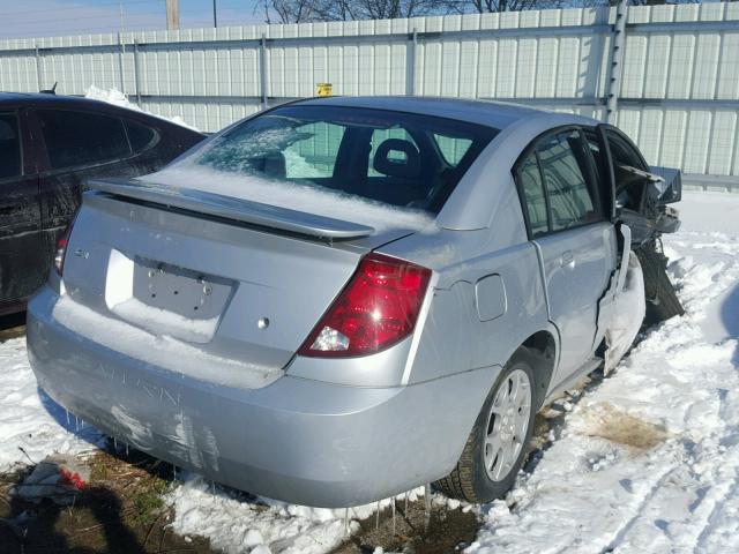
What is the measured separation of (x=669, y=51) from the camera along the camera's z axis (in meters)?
10.2

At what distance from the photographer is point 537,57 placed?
11039mm

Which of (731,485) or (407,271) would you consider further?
(731,485)

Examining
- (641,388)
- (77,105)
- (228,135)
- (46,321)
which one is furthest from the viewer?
(77,105)

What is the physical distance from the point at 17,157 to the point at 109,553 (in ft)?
9.57

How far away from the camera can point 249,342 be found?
7.65 feet

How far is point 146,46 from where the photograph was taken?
1530 centimetres

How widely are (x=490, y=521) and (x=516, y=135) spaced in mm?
1554

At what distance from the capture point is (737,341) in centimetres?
485

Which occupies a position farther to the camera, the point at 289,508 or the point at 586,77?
the point at 586,77

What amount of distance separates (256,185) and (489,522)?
161 cm

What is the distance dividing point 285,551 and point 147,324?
3.11 feet

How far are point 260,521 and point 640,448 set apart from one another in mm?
1871

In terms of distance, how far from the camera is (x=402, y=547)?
272cm

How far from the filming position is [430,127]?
3182mm

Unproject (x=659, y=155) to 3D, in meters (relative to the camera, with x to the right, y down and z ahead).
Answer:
(4.16, -1.74, 10.60)

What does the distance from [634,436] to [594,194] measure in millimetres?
1224

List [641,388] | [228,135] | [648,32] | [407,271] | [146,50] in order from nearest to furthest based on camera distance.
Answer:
1. [407,271]
2. [228,135]
3. [641,388]
4. [648,32]
5. [146,50]

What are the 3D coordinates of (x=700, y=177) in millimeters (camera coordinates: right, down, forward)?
(4609, -1392, 10312)

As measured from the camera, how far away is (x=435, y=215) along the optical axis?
8.77ft

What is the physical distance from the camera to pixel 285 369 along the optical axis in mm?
2279

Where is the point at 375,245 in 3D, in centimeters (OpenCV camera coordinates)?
(2, -10, 235)

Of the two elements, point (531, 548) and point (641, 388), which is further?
point (641, 388)
